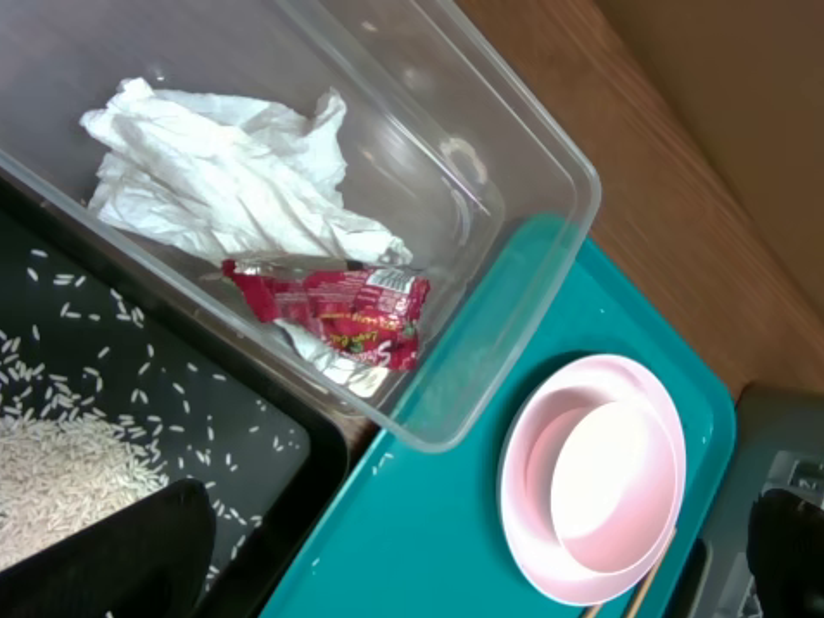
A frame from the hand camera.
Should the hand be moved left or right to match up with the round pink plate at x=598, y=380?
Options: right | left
right
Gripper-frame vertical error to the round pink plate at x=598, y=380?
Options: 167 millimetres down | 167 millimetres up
167 millimetres down
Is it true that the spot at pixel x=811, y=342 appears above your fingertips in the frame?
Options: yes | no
yes
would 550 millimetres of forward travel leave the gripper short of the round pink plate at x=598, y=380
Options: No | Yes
No
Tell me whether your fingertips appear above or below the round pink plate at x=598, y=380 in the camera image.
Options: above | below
below
